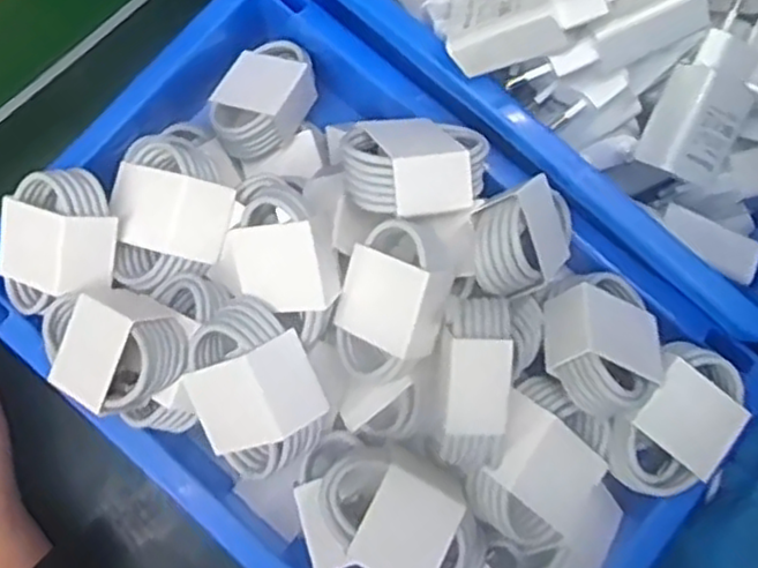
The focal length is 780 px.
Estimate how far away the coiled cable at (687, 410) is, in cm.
32.3
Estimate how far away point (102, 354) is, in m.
0.308
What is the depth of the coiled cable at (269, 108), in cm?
38.6
